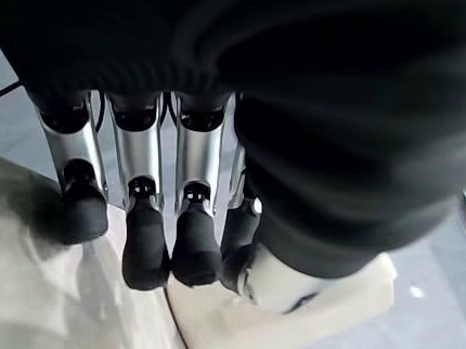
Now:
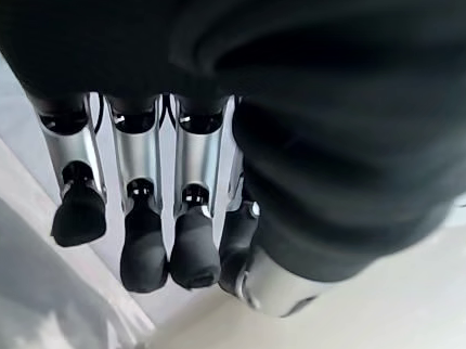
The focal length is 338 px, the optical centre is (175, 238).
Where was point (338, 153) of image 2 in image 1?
on the gripper
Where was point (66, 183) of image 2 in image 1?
on the gripper
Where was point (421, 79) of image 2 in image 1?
on the gripper
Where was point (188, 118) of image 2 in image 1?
on the gripper
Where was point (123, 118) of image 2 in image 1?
on the gripper
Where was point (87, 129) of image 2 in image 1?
on the gripper
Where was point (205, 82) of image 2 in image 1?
on the gripper
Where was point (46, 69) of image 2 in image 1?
on the gripper
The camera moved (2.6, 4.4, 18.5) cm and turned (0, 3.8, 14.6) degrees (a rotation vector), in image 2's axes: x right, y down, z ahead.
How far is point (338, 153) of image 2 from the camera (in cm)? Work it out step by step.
Same point in image 1: it moves with the camera, so can't triangulate
Estimated depth ~ 5.7 cm
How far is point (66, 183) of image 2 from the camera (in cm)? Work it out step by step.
Same point in image 1: it moves with the camera, so can't triangulate
Estimated depth ~ 13.4 cm
